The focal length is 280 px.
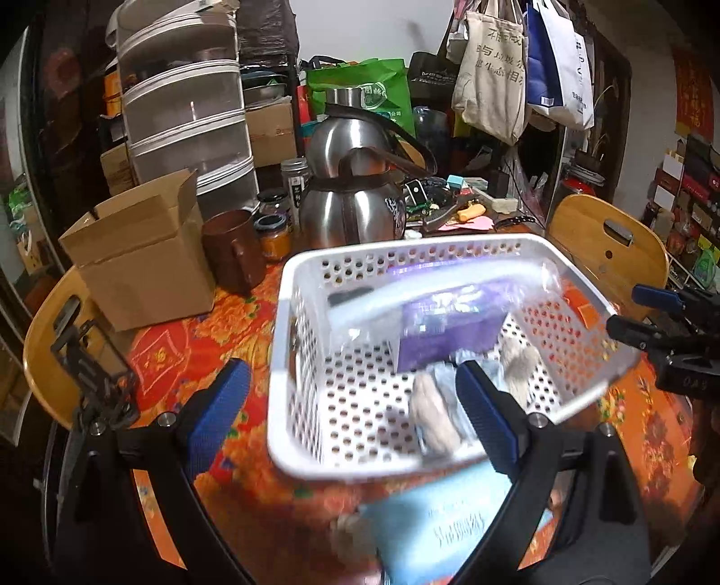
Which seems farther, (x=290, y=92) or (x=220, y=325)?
(x=290, y=92)

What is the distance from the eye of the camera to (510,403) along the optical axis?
0.077 m

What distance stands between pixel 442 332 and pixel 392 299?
0.059m

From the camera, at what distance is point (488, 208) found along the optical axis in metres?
0.608

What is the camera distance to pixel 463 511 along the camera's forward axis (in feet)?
0.486

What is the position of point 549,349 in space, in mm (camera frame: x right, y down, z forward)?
(239, 79, 268)

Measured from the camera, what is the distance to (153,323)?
36.3cm

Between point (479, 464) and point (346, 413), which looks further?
point (346, 413)

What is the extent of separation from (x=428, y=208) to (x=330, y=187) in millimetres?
260

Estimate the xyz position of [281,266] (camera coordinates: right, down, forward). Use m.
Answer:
(-0.123, -0.032, 0.473)

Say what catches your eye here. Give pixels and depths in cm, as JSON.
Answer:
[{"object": "four-drawer plastic cabinet", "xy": [185, 112], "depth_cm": 32.0}]

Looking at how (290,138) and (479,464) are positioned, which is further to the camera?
(290,138)

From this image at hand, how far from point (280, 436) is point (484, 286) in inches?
8.10

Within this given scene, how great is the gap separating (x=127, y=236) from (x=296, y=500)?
361mm

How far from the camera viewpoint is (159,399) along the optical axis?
0.268 metres

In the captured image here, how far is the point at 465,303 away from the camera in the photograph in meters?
0.230

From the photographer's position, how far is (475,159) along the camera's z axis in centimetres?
84.5

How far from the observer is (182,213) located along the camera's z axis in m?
0.302
